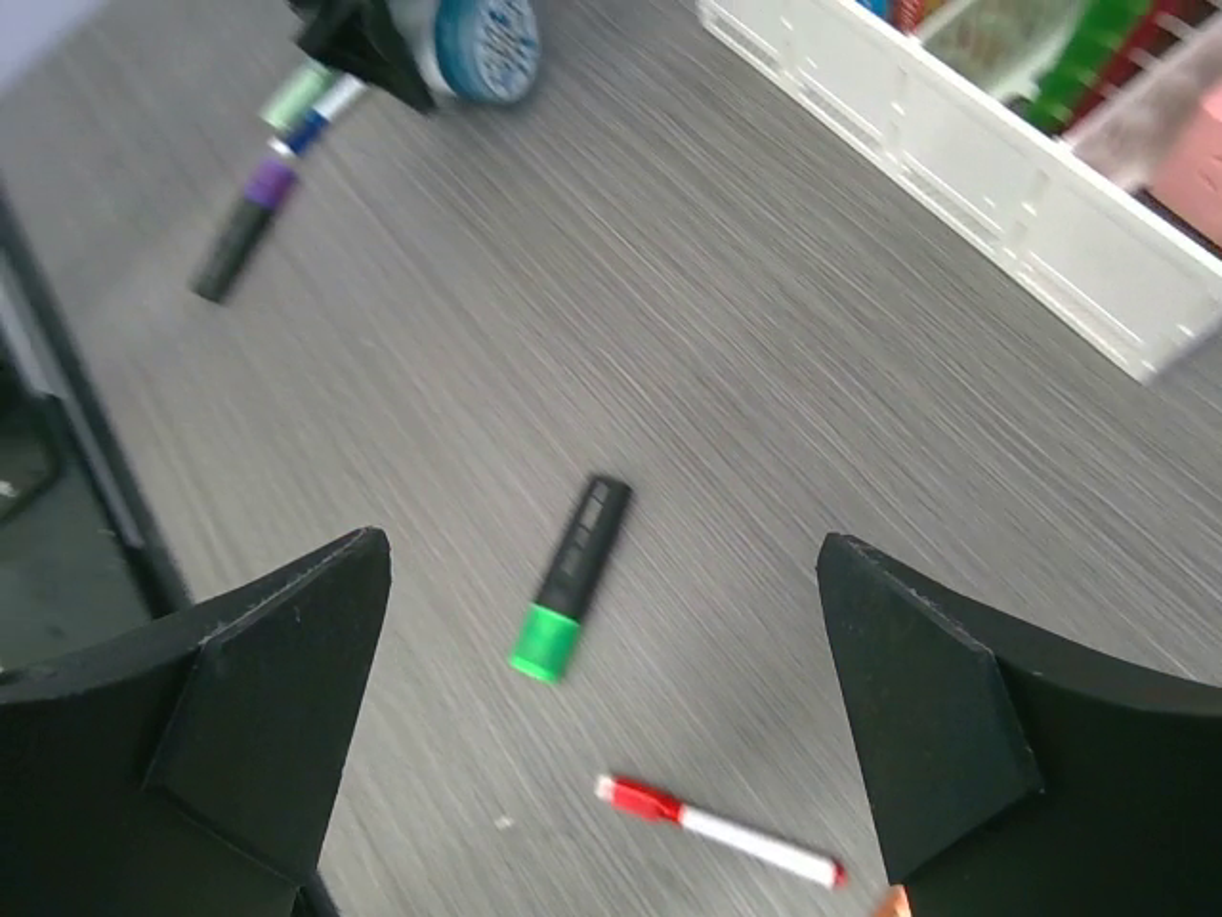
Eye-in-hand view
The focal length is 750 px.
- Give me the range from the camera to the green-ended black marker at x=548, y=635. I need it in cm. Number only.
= 36.3
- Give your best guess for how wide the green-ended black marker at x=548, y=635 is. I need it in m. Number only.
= 0.024
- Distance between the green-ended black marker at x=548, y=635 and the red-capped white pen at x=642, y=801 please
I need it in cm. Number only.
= 8.6
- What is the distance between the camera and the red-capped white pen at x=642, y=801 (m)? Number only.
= 0.336
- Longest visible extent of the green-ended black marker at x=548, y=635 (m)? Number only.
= 0.103
